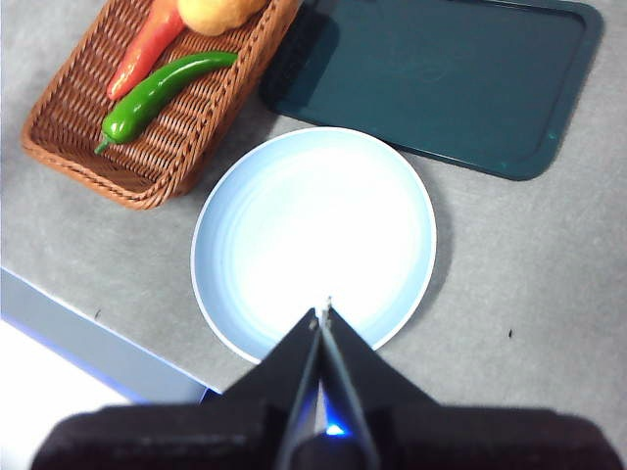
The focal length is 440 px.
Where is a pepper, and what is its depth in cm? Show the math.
Pixel: (158, 90)
Edge pixels: (103, 136), (215, 51)
Apparent size = sqrt((215 - 103)^2 + (136 - 51)^2) = 141 px
True size ≈ 13.6 cm
Depth = focal length * true size / apparent size = 440 * 13.6 / 141 = 42.4 cm
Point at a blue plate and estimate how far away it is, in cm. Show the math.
Pixel: (313, 240)
Edge pixels: (191, 255), (436, 228)
Apparent size = sqrt((436 - 191)^2 + (255 - 228)^2) = 246 px
True size ≈ 19.7 cm
Depth = focal length * true size / apparent size = 440 * 19.7 / 246 = 35.2 cm
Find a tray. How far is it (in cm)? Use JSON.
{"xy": [441, 79], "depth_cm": 37.3}
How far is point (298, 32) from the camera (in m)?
0.43
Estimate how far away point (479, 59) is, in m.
0.37
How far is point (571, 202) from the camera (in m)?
0.32
